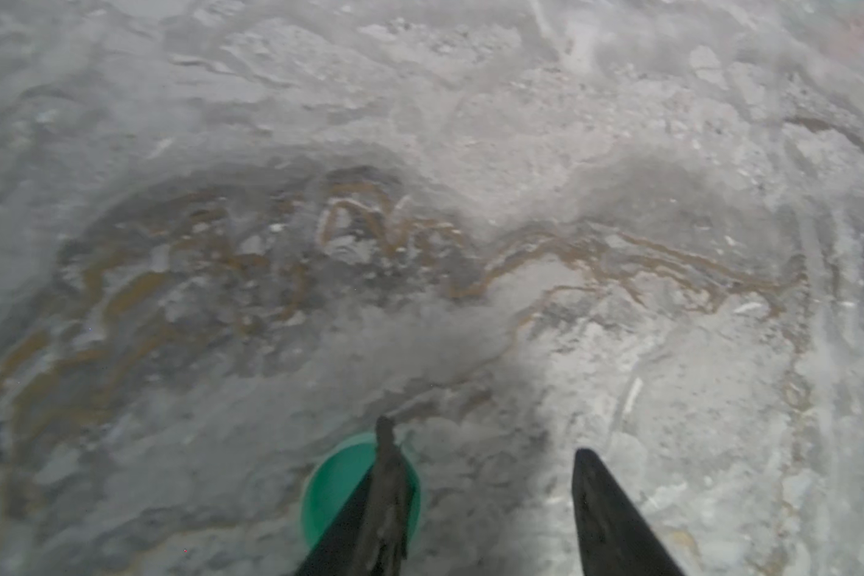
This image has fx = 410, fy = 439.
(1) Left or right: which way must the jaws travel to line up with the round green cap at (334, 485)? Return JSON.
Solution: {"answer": "left"}
